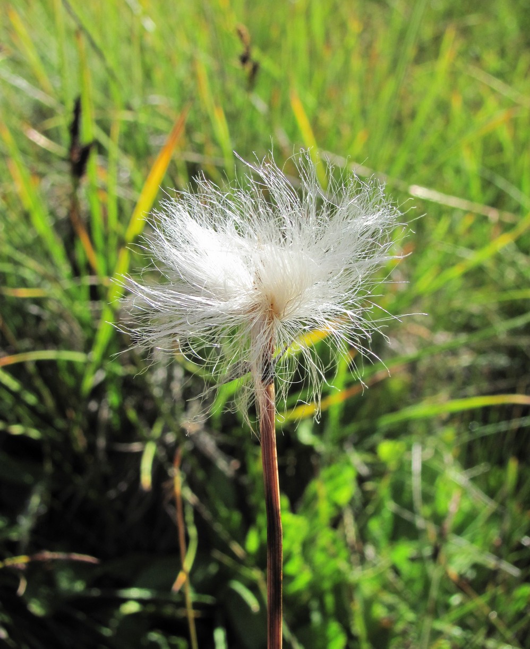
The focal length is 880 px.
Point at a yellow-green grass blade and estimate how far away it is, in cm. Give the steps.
Pixel: (128, 237)
Edge pixels: (84, 391), (187, 107)
Size in the image = sqrt((187 - 84)**2 + (391 - 107)**2) = 302 px
True size ~ 6.5 cm
Distance = focal length * true size / size in the image = 880 * 6.5 / 302 = 18.9 cm
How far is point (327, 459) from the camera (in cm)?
20.1
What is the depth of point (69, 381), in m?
0.20
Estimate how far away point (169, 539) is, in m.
0.20
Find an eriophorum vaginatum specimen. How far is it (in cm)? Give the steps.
Pixel: (265, 275)
Edge pixels: (128, 330), (397, 221)
Size in the image = sqrt((397 - 128)**2 + (330 - 221)**2) = 290 px
True size ~ 4.0 cm
Distance = focal length * true size / size in the image = 880 * 4.0 / 290 = 12.1 cm
